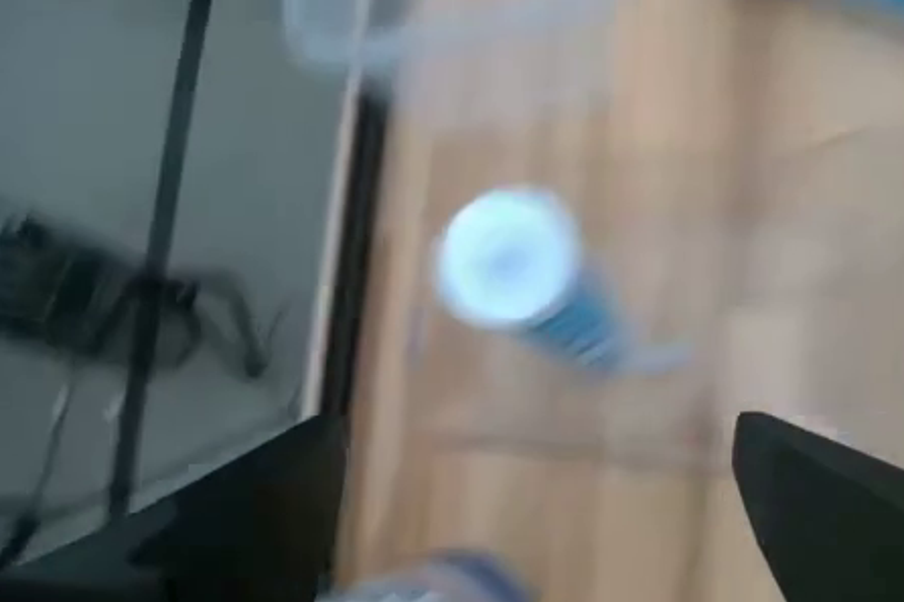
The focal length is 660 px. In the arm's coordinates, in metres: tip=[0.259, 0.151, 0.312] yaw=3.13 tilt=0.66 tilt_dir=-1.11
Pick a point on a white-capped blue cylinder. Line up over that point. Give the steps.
White-capped blue cylinder: pixel (517, 286)
Spot straight below the gripper: (677, 474)
Offset right in the picture: about -0.034 m
Offset up in the picture: about 0.060 m
Picture right, in the arm's axes = (cos(yaw), sin(yaw)) = (cos(3.13), sin(3.13)) = (-1.000, 0.012)
Picture up, in the arm's axes = (-sin(yaw), cos(yaw)) = (-0.012, -1.000)
Move = offset right * picture right + offset up * picture up = -0.034 * (-1.000, 0.012) + 0.060 * (-0.012, -1.000) = (0.033, -0.060) m
Target = tip + move = (0.259, 0.151) + (0.033, -0.060) = (0.292, 0.091) m
Distance to move = sqrt(0.033^2 + (-0.060)^2) = 0.068 m
Lined up before moving (within 0.02 m)? 0.068 >= 0.02, so no
